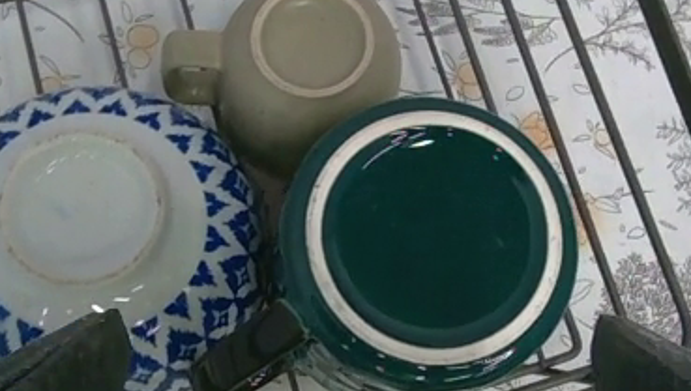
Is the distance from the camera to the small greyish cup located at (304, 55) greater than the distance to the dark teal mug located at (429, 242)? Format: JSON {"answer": true}
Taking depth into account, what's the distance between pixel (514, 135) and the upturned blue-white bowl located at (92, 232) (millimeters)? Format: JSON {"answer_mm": 123}
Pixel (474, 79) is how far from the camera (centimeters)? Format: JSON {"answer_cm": 34.9}
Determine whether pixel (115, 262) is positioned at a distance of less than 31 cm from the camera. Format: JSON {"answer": true}
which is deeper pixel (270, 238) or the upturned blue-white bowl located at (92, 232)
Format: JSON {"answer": "pixel (270, 238)"}
